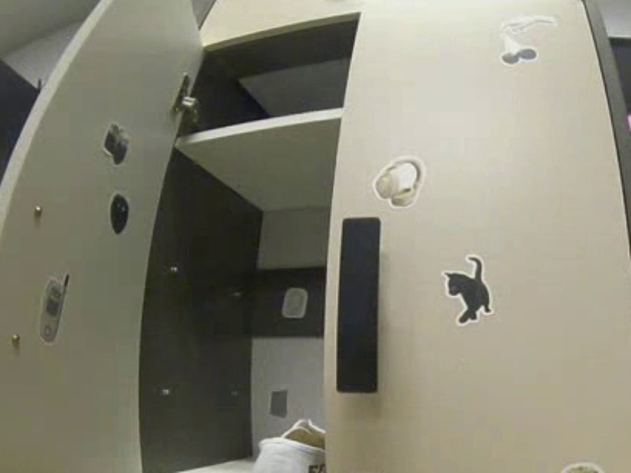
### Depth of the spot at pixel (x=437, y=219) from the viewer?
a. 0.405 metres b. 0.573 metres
a

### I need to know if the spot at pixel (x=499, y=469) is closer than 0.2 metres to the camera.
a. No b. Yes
a

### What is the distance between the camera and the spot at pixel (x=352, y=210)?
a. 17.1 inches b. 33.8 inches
a

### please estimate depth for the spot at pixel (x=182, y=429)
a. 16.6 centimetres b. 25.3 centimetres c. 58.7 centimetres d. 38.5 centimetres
c

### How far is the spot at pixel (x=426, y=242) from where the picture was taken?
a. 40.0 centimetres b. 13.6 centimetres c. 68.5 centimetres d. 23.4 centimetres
a

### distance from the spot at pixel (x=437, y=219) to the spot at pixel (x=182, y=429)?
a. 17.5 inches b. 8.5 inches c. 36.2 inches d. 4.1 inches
a

